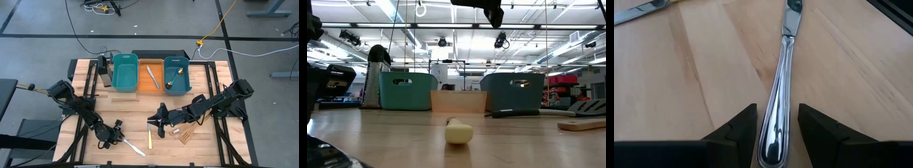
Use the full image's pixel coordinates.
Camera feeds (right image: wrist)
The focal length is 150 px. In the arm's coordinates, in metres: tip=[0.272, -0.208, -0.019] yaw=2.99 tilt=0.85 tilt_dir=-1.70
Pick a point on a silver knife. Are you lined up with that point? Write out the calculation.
Silver knife: at (780, 97)
Spot straight below the gripper: (778, 111)
Offset right in the picture: about 0.002 m
Offset up in the picture: about 0.007 m
Picture right, in the arm's axes = (cos(yaw), sin(yaw)) = (cos(2.99), sin(2.99)) = (-0.989, 0.151)
Picture up, in the arm's axes = (-sin(yaw), cos(yaw)) = (-0.151, -0.989)
Move = offset right * picture right + offset up * picture up = 0.002 * (-0.989, 0.151) + 0.007 * (-0.151, -0.989) = (-0.003, -0.007) m
Goal = tip + move = (0.272, -0.208) + (-0.003, -0.007) = (0.269, -0.215) m
Length of the move = sqrt((-0.003)^2 + (-0.007)^2) = 0.008 m
Lined up (within 0.02 m)? 0.008 < 0.02, so yes
